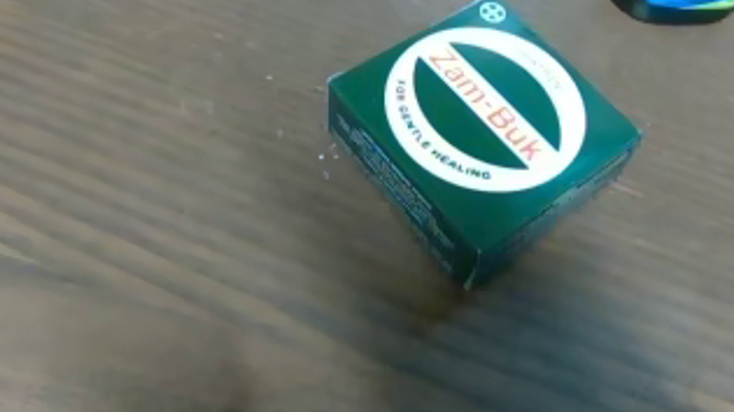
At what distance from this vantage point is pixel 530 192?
0.196m

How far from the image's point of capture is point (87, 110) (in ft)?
0.749

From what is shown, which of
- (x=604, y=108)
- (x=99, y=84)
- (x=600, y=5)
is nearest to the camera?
(x=604, y=108)

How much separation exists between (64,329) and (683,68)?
210 mm

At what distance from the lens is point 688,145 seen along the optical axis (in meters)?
0.238

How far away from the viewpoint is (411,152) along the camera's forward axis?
0.653ft

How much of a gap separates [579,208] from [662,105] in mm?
53

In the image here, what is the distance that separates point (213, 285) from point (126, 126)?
0.190 feet

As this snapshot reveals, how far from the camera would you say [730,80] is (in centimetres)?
25.2

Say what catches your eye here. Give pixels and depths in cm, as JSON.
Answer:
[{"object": "green box", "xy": [476, 131], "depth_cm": 20.3}]

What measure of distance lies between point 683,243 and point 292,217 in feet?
0.379

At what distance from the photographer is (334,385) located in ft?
0.633

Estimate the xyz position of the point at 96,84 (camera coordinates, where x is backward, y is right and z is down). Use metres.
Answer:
(-0.233, -0.081, -0.037)

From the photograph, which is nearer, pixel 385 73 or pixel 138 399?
pixel 138 399

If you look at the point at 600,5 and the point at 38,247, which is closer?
the point at 38,247

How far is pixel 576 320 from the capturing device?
20.6 cm

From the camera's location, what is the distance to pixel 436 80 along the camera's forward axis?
0.690ft

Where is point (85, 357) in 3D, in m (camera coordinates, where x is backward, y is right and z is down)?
(-0.193, -0.070, 0.038)
